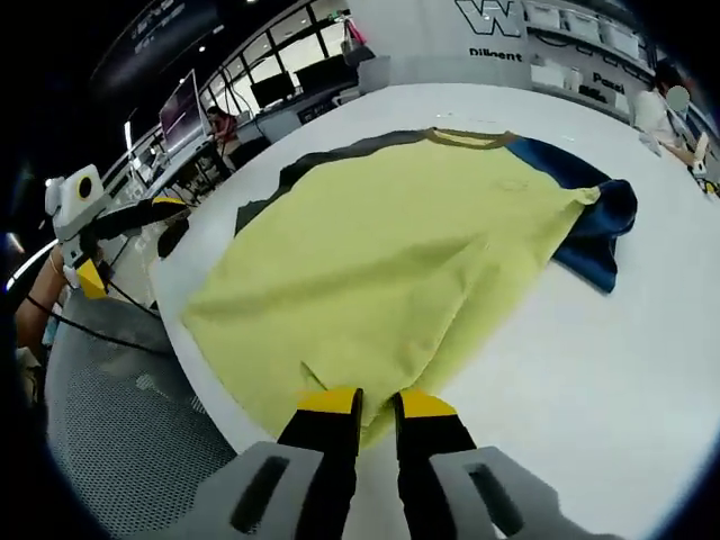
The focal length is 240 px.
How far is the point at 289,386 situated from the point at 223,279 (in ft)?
0.512

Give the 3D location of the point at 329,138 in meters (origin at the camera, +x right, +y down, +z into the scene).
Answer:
(-0.095, -0.302, 0.428)

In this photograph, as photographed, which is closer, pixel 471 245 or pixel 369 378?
pixel 369 378

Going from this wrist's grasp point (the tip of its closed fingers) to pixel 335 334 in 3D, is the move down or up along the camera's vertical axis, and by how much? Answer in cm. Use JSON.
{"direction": "up", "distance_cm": 2.0}

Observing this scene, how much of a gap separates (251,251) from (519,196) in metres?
0.279

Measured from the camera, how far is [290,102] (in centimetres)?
174.1

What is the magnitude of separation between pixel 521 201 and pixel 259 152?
2659mm

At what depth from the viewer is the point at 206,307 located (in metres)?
0.205

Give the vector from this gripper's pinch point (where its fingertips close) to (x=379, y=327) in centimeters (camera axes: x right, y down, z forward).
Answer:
(-0.8, -2.7, 1.7)

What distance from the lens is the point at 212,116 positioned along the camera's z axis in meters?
1.865

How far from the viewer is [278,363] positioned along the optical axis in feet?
0.490

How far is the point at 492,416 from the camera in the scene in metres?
0.099

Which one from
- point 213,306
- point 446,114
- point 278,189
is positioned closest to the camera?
point 213,306

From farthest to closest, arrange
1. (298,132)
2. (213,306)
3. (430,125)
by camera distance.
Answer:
1. (298,132)
2. (430,125)
3. (213,306)

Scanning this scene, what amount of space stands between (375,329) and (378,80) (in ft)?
7.645

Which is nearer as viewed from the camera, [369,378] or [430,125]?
[369,378]

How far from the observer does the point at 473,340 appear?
127mm

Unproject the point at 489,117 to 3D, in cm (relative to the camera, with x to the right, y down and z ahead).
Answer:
(23.0, -32.6, 34.5)

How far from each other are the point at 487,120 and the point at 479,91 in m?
0.400

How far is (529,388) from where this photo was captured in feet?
0.332

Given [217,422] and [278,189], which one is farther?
[278,189]

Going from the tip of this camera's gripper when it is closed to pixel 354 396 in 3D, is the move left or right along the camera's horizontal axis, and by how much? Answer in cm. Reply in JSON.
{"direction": "left", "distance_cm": 2.0}

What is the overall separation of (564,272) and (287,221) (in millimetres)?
271

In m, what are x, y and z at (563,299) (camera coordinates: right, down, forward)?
(0.128, 0.012, 0.123)

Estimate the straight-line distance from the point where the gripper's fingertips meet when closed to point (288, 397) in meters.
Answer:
0.070

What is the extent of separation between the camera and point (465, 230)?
0.568 feet

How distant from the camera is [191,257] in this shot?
0.967 ft
